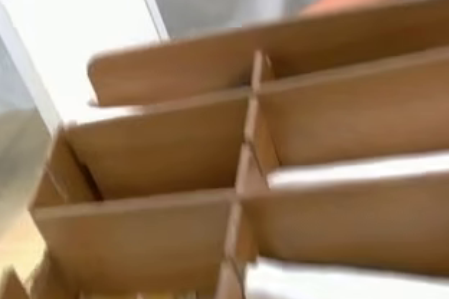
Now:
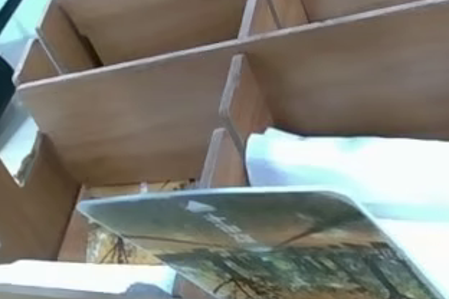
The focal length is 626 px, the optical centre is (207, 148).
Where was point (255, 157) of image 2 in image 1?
[254, 289]
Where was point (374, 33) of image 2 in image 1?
[342, 194]
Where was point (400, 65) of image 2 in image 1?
[359, 216]
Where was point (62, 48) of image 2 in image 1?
[67, 178]
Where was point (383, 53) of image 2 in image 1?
[347, 208]
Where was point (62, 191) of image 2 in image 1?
out of view
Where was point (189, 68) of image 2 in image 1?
[192, 210]
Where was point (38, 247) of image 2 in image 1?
out of view
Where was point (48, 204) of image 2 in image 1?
out of view
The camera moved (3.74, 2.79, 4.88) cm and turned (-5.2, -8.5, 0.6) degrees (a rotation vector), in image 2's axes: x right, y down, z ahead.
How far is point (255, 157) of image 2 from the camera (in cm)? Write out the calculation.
In image 1: (254, 289)
Lens distortion: small
With the camera's turn undone = (254, 289) rotated by (5.2, 8.5, -0.6) degrees = (349, 232)
Disparity in x = 349 - 255 = 94 px
Pixels from centre = 349 - 207 = 142 px
Depth = (focal length · move right - pixels from centre · move ahead) / disparity = (626 · 3.74 - 142 · 4.88) / 94 = (2341.24 - 692.96) / 94 = 1648.28 / 94 = 17.5 cm
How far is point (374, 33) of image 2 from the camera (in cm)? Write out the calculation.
In image 1: (342, 194)
Lens distortion: small
With the camera's turn undone = (342, 194) rotated by (5.2, 8.5, -0.6) degrees = (443, 136)
Disparity in y = 136 - 33 = 103 px
Pixels from centre = 136 - 148 = -12 px
Depth = (focal length · move down - pixels from centre · move ahead) / disparity = (626 · 2.79 - (-12) · 4.88) / 103 = (1746.54 - (-58.56)) / 103 = 1805.1 / 103 = 17.5 cm
